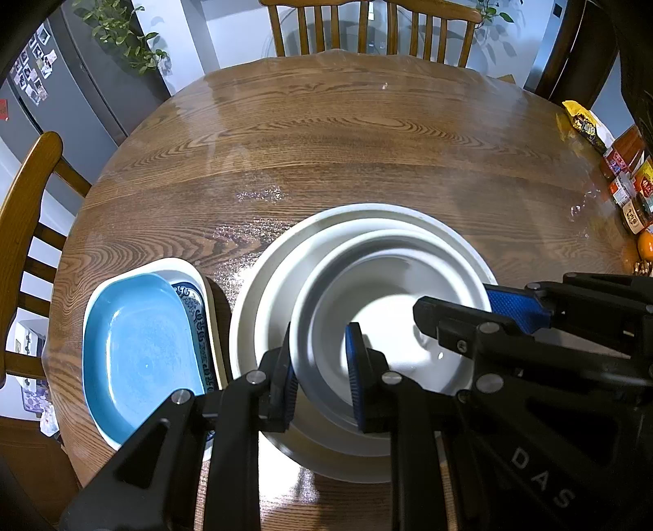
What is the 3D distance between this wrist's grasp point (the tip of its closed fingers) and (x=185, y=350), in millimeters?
102

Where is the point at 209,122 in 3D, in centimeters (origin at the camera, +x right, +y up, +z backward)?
(-15.9, 19.5, -27.0)

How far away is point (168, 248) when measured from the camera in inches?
7.76

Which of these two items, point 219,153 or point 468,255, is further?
point 219,153

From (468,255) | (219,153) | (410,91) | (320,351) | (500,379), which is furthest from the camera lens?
(410,91)

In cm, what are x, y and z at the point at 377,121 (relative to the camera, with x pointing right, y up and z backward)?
(5.7, 16.9, -25.1)

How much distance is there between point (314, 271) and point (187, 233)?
0.537 ft

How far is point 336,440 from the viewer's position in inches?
3.53

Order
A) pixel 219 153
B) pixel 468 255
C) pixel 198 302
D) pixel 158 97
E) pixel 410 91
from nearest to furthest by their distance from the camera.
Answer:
pixel 468 255 < pixel 198 302 < pixel 219 153 < pixel 410 91 < pixel 158 97

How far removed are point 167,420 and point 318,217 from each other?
0.116m

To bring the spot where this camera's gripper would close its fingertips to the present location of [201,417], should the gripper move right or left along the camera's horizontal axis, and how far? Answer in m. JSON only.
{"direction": "left", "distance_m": 0.041}

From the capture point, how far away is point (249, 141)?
245 mm

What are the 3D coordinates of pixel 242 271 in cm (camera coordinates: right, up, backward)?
(-6.6, -0.3, -18.6)

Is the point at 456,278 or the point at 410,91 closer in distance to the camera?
the point at 456,278

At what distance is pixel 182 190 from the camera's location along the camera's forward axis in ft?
0.734

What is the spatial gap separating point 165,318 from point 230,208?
0.112 metres

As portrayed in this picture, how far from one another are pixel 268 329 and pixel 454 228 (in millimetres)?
171

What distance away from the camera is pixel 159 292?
5.95 inches

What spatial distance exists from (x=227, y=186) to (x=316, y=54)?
35.9cm

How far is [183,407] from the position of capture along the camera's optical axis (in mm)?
59

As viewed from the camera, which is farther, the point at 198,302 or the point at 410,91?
the point at 410,91

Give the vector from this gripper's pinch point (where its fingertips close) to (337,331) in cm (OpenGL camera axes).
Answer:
(0.5, 0.5, 1.7)

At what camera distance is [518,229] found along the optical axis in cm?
19.3

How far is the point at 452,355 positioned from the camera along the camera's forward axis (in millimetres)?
104

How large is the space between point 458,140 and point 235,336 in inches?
11.75

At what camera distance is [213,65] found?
86.4 cm

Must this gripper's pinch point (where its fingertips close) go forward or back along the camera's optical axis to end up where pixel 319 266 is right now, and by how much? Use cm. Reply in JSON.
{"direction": "back", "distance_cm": 3.0}
